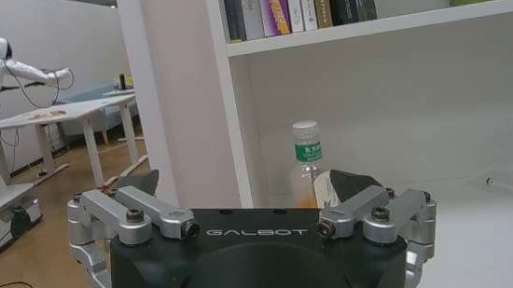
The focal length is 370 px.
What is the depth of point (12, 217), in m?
2.534
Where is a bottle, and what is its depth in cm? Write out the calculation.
Position in the image: (309, 167)
Edge pixels: (295, 163), (322, 165)
Size in the image = √((322 − 295)² + (165 − 163)²) = 27 px
Actual size ≈ 4.2 cm
Depth = focal length × actual size / size in the image = 370 × 4.2 / 27 = 57.6 cm
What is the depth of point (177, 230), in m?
0.136
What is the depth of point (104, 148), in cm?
482.1
